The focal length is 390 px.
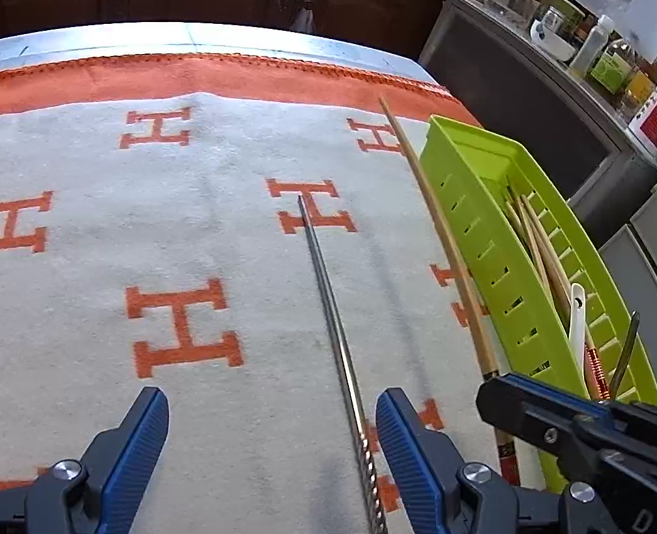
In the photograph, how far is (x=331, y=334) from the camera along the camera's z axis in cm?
18.3

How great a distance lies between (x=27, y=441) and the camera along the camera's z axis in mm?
104

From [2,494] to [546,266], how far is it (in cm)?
33.3

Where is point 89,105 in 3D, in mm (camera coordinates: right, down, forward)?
(-168, -123, 226)

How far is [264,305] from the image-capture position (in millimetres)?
179

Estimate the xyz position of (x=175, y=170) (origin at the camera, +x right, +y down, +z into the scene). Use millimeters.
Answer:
(-89, -59, 213)

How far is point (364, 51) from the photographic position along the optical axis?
46.6cm

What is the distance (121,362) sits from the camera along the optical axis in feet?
0.456

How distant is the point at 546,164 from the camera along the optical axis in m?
0.666

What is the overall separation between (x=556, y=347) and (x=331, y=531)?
146mm

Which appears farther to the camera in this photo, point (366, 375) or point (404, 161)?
point (404, 161)

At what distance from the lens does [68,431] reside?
0.374 ft

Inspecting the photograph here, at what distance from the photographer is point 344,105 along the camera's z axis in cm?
32.9

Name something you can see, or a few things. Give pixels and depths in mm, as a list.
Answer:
- orange-and-white blanket [18, 311]: 132 mm
- metal chopstick [348, 393]: 166 mm
- green tray [464, 198]: 249 mm

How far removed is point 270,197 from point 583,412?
0.630 feet

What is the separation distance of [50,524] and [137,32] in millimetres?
447

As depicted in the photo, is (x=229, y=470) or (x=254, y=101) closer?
(x=229, y=470)

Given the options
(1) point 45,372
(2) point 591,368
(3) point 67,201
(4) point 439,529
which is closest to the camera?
(4) point 439,529
